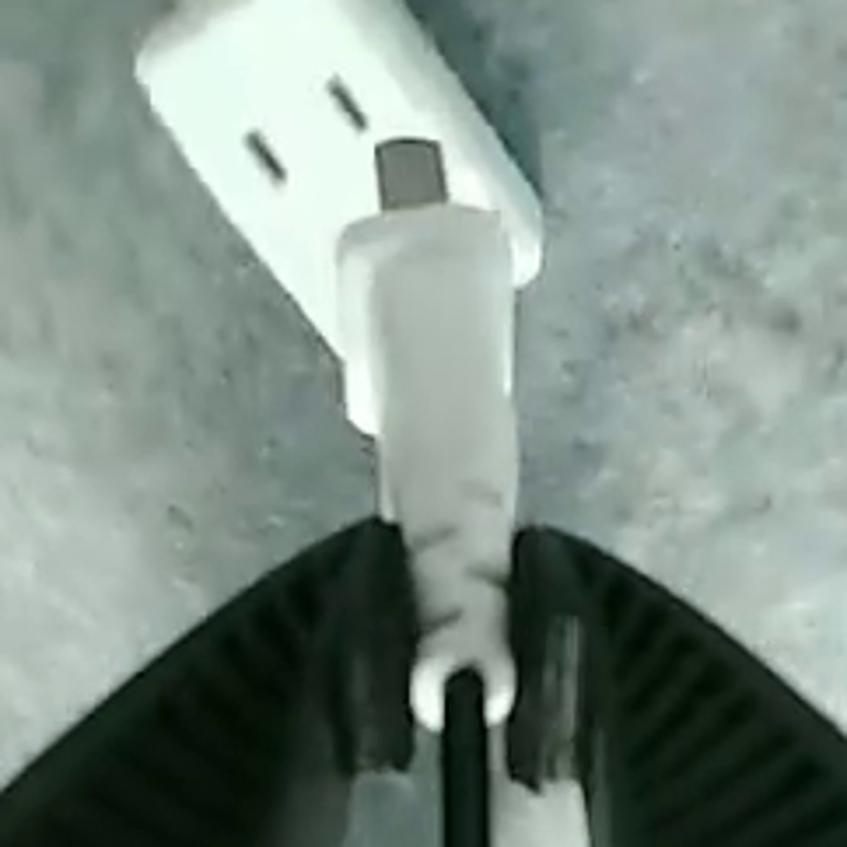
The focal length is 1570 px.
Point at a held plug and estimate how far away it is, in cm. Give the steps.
Position in the image: (432, 337)
Opposite edges: (424, 141), (436, 728)
Size in pixels = sqrt((436 - 424)^2 + (728 - 141)^2) = 587 px
Real size: about 5.2 cm
Depth = focal length * real size / size in pixels = 1570 * 5.2 / 587 = 13.9 cm
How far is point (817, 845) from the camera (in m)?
0.093
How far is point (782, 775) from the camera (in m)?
0.098
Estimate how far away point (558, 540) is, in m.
0.124
